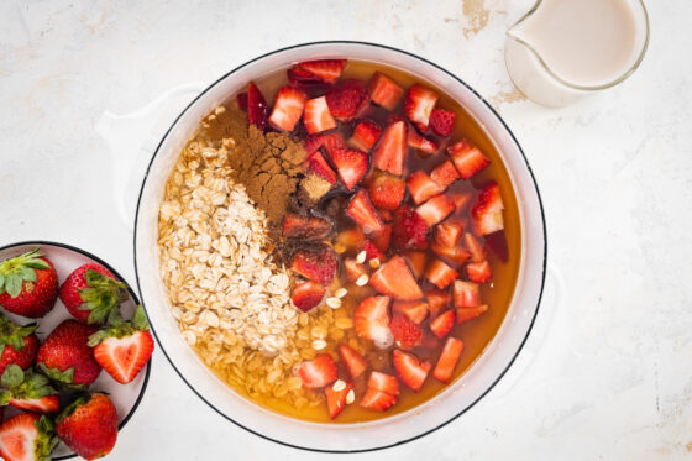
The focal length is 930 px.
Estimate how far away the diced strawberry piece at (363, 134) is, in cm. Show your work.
Edges: (372, 120), (359, 149)
True span ≈ 2.1 cm
Span in pixels = √((372 - 359)² + (149 - 120)²) = 32 px
Distance = focal length × true span / span in pixels = 930 × 2.1 / 32 = 61.0 cm
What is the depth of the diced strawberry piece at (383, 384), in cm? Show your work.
Edges: (368, 378), (399, 387)
True span ≈ 2.2 cm
Span in pixels = √((399 - 368)² + (387 - 378)²) = 32 px
Distance = focal length × true span / span in pixels = 930 × 2.2 / 32 = 63.9 cm
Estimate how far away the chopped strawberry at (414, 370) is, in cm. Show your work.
Edges: (392, 354), (429, 373)
True span ≈ 2.9 cm
Span in pixels = √((429 - 392)² + (373 - 354)²) = 42 px
Distance = focal length × true span / span in pixels = 930 × 2.9 / 42 = 64.2 cm
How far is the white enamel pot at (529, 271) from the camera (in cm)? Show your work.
Edges: (134, 245), (548, 245)
True span ≈ 27.5 cm
Span in pixels = 548 - 134 = 414 px
Distance = focal length × true span / span in pixels = 930 × 27.5 / 414 = 61.8 cm
